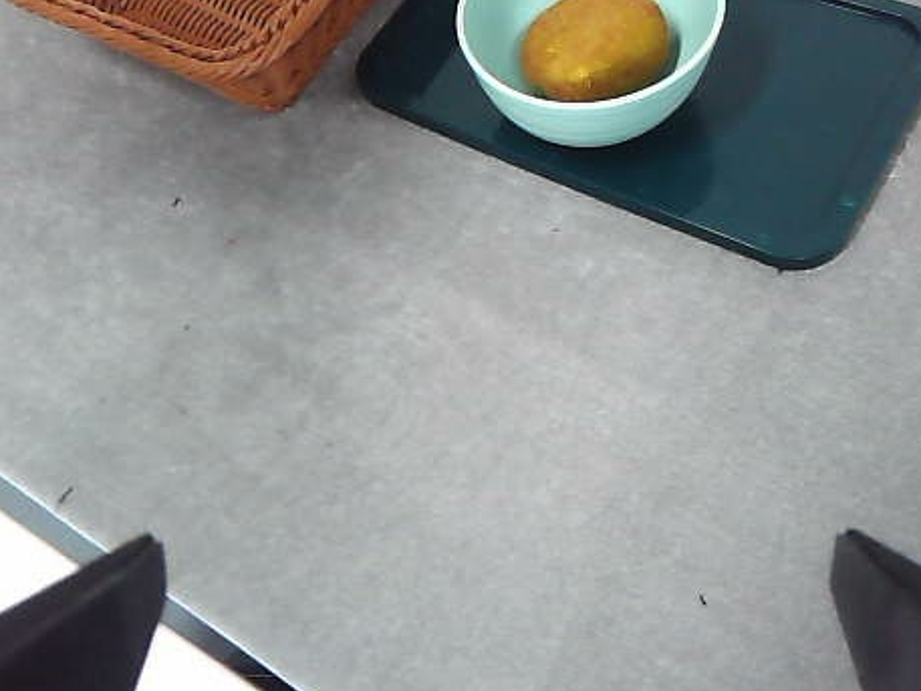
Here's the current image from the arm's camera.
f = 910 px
### Relative to the hand, does the dark plate @ <825, 105> fall on the left or right?
right

### Relative to the hand, does the golden oval fruit @ <597, 43> fall on the left or right?
right

### Relative to the hand, does the bowl @ <694, 27> fall on the left or right?
right

